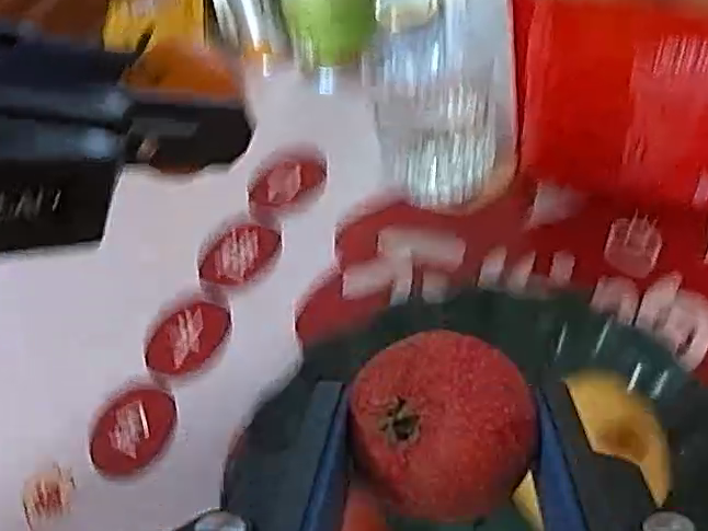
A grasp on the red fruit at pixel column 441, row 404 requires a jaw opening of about three centimetres.
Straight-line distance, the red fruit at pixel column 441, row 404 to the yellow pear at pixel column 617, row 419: seventeen centimetres.
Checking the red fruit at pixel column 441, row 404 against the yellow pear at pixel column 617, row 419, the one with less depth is the red fruit.
